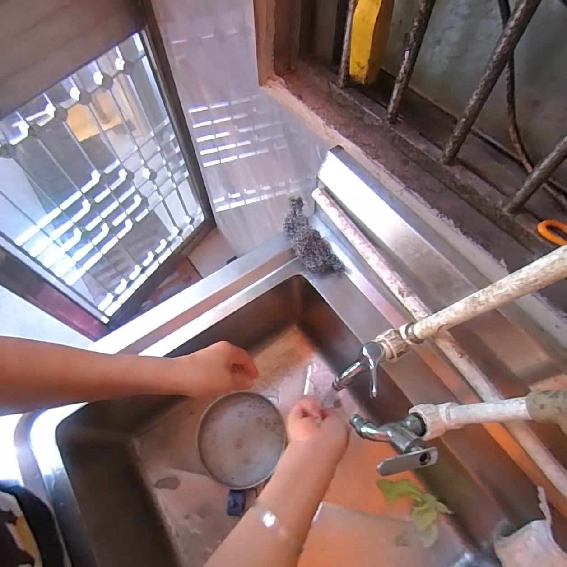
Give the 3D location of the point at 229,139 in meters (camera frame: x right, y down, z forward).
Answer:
(-0.188, -0.504, 1.192)

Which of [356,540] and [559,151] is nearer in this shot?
[559,151]

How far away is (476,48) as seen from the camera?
1.391 ft

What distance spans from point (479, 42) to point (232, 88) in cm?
79.9

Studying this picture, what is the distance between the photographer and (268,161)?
133.9 cm

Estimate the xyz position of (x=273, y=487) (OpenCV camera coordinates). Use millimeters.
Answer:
(-11, 213, 355)

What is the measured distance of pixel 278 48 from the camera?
1.863 feet

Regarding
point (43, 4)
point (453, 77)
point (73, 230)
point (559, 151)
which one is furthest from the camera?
point (73, 230)

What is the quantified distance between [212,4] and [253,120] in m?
0.46

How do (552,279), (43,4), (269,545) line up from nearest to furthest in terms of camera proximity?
(552,279) → (269,545) → (43,4)

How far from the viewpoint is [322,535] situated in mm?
573

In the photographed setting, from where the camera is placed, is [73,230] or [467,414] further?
[73,230]

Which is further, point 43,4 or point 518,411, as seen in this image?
point 43,4

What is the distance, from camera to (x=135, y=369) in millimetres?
388

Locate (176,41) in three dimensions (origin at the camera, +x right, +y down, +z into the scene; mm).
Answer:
(-277, -628, 887)

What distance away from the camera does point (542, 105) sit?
1.308 feet

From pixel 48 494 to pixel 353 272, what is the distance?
0.50 meters

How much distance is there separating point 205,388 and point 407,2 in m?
0.57

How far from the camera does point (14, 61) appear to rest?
703 millimetres

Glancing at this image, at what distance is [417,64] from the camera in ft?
1.59

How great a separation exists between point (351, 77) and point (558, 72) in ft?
0.84

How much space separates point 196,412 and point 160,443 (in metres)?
0.08

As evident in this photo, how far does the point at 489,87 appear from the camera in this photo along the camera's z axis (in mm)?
371
